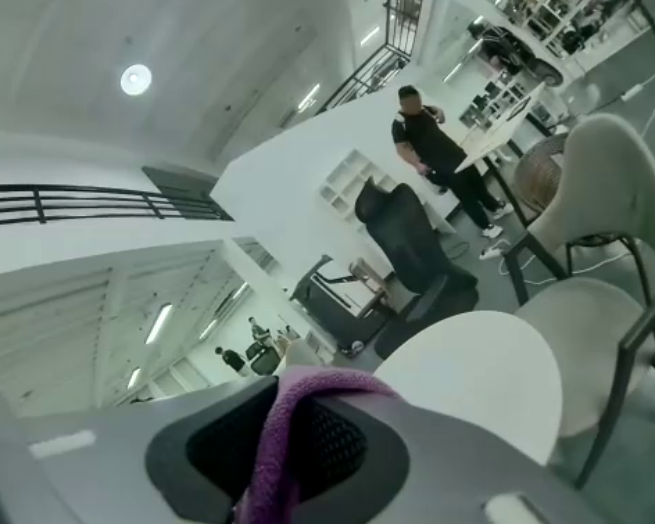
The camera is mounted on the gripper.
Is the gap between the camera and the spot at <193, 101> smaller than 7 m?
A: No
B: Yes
B: Yes
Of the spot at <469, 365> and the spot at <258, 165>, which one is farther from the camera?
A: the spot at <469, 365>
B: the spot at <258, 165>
B: the spot at <258, 165>
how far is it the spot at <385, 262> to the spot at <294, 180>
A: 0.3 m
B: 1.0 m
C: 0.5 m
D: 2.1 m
D: 2.1 m
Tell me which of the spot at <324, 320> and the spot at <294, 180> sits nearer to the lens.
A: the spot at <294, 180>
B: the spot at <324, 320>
B: the spot at <324, 320>
